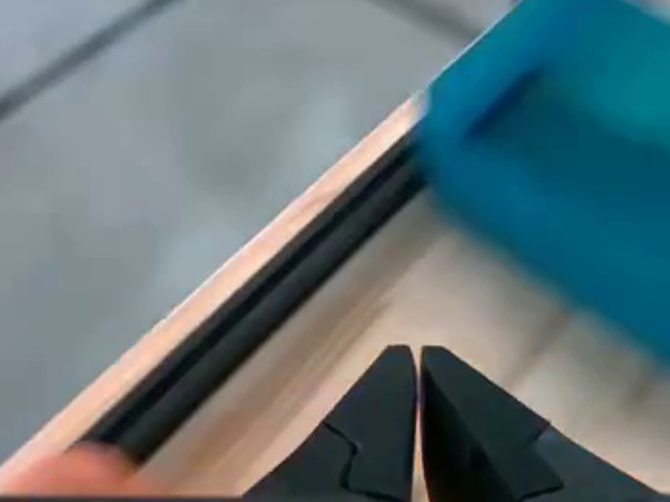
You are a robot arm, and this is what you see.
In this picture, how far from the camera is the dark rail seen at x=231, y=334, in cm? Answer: 27.1 centimeters
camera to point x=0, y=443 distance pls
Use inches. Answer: 44.8 inches
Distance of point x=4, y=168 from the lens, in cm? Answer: 151.6 centimeters
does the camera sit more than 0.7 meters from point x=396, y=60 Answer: Yep
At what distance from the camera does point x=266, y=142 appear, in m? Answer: 1.498 meters
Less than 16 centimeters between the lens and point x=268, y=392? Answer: Nope
